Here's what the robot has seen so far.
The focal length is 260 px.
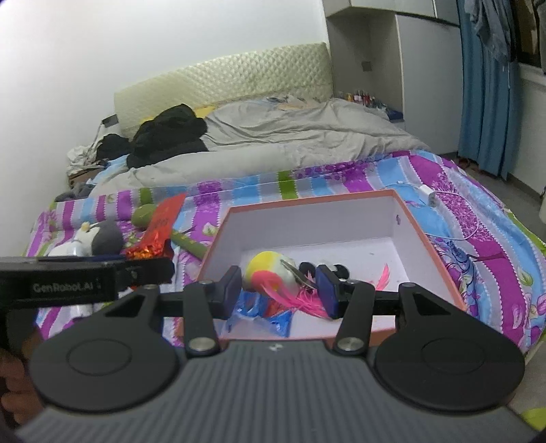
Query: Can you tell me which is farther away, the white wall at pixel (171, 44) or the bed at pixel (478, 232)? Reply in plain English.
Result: From the camera's viewpoint, the farther of the white wall at pixel (171, 44) and the bed at pixel (478, 232) is the white wall.
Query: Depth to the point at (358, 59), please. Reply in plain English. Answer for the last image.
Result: The estimated depth of the point at (358, 59) from the camera is 70.8 inches.
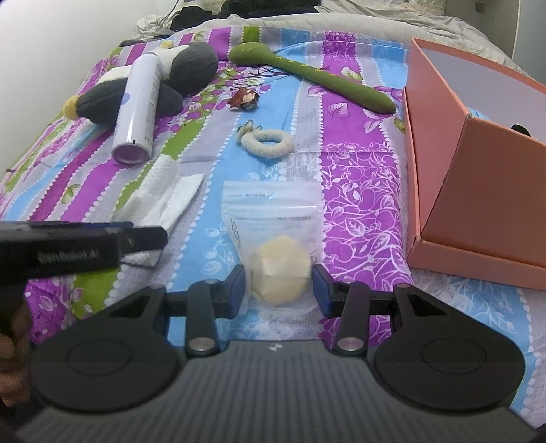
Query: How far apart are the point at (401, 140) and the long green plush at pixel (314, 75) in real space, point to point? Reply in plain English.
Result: The segment joining the point at (401, 140) and the long green plush at pixel (314, 75) has a length of 8.5 inches.
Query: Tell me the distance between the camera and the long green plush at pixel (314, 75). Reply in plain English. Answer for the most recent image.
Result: From where the picture was taken, the long green plush at pixel (314, 75) is about 15.5 inches away.
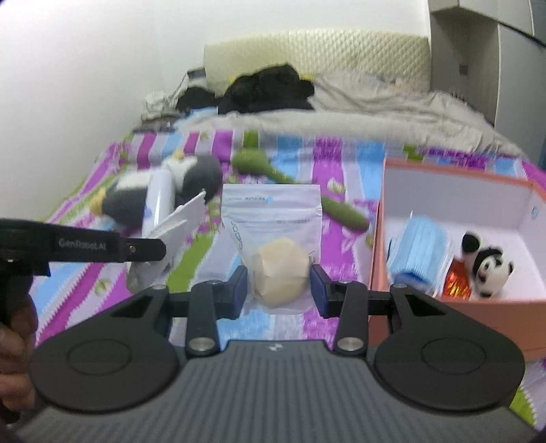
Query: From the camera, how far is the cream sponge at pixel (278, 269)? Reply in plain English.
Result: The range from the camera to the cream sponge at pixel (278, 269) is 6.0 inches.
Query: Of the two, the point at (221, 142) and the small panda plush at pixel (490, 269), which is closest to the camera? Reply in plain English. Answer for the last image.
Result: Comparing the point at (221, 142) and the small panda plush at pixel (490, 269), the smaller distance from the camera belongs to the small panda plush at pixel (490, 269).
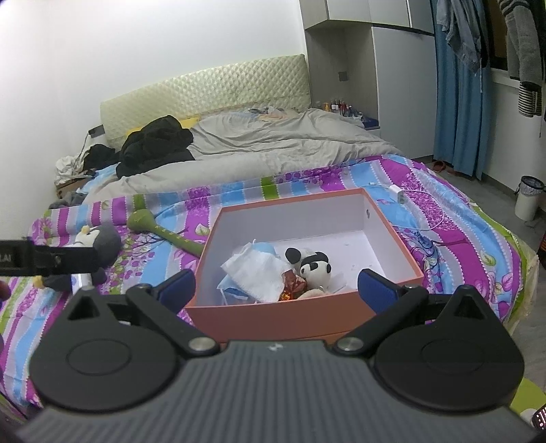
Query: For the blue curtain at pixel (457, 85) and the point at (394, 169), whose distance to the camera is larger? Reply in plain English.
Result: Checking the blue curtain at pixel (457, 85) against the point at (394, 169), the farther from the camera turns out to be the blue curtain at pixel (457, 85).
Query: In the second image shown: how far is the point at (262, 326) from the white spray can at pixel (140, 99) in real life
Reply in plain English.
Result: The estimated distance from the point at (262, 326) to the white spray can at pixel (140, 99) is 13.4 inches.
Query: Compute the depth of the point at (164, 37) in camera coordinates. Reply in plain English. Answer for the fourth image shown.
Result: The camera is separated from the point at (164, 37) by 62.9 inches.
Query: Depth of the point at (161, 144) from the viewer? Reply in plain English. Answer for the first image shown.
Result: The point at (161, 144) has a depth from the camera of 42.6 inches.
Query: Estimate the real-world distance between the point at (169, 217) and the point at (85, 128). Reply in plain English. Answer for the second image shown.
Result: The point at (85, 128) lies at a distance from the point at (169, 217) of about 18.3 inches.
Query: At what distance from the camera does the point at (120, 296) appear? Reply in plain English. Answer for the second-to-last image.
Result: Seen from the camera, the point at (120, 296) lies at a depth of 13.3 inches.
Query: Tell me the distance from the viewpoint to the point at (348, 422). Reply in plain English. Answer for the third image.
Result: The distance from the camera to the point at (348, 422) is 1.4 inches.
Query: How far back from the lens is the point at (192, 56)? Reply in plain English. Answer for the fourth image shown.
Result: The point at (192, 56) lies at roughly 68.4 inches from the camera.
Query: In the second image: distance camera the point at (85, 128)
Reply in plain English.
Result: The point at (85, 128) sits 17.7 inches from the camera.
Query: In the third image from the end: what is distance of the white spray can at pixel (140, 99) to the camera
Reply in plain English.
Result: Relative to the camera, the white spray can at pixel (140, 99) sits at a depth of 12.0 inches.
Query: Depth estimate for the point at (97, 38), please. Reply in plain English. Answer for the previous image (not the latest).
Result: The image puts the point at (97, 38) at a depth of 40.2 inches.
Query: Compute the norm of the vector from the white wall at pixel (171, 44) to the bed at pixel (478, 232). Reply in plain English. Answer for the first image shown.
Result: The estimated distance from the bed at pixel (478, 232) to the white wall at pixel (171, 44) is 88.8 inches.
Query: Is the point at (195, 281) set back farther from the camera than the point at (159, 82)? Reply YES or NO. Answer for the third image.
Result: NO
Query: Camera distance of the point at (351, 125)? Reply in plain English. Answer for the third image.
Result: As far as I can tell, the point at (351, 125) is 27.3 inches from the camera.
